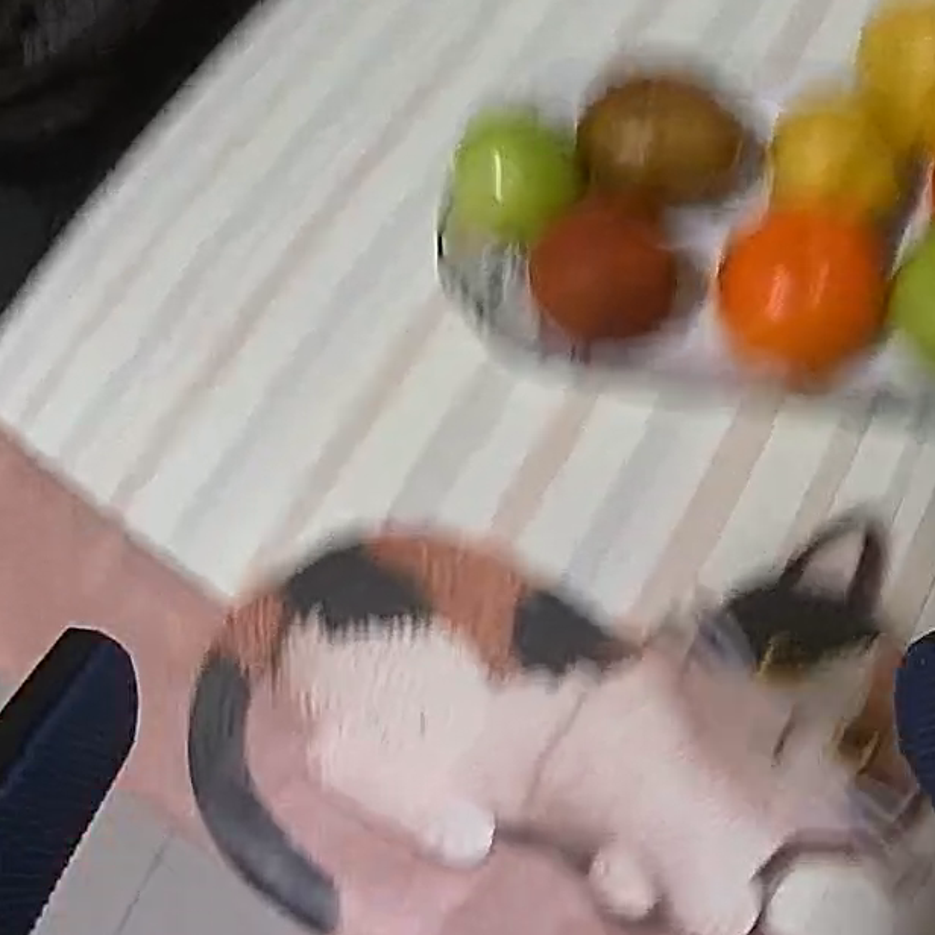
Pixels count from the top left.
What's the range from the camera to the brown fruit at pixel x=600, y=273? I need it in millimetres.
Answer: ~330 millimetres
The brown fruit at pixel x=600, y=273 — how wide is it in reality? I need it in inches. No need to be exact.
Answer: ~2 inches
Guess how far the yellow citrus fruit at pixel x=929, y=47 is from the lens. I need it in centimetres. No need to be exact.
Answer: ~32 centimetres
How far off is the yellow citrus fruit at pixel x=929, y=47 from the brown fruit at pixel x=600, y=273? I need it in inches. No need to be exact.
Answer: ~6 inches
